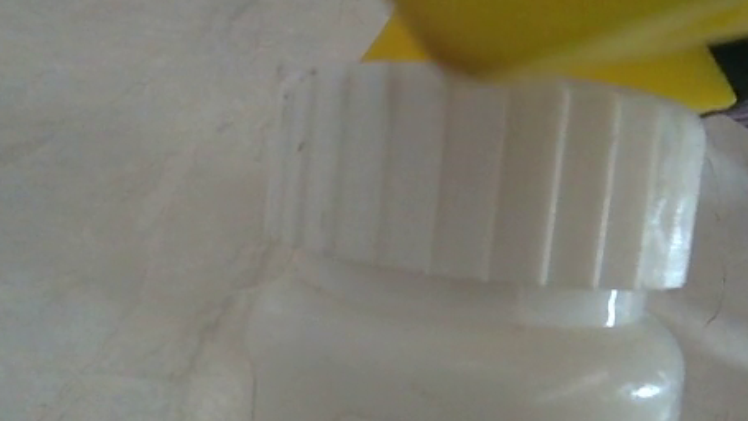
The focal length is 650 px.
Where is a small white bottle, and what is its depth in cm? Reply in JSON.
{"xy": [466, 390], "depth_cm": 5.0}
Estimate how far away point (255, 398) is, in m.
0.058
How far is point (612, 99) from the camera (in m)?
0.051
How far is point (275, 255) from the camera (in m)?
0.365
